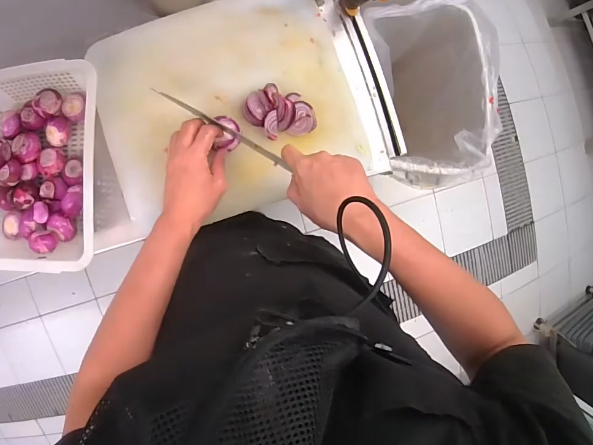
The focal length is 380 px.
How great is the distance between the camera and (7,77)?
41.6 centimetres

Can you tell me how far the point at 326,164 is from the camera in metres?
0.435

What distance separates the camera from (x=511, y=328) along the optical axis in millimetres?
364

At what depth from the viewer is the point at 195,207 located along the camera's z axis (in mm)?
459

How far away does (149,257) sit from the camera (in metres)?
0.424

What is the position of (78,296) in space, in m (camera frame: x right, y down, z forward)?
(-0.857, 0.290, 1.297)

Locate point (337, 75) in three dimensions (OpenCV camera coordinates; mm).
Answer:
(74, -234, 571)

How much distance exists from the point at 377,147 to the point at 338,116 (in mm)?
92

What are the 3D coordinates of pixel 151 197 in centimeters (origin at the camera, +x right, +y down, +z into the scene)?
(-21.5, -3.9, 53.7)

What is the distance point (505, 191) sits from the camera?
1.577m

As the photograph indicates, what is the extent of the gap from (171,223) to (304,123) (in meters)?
0.253

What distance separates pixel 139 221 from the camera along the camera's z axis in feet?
1.772

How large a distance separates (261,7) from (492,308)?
0.533m

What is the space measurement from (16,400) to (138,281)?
163.5 centimetres

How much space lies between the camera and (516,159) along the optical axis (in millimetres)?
1587

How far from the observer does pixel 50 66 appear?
0.428m
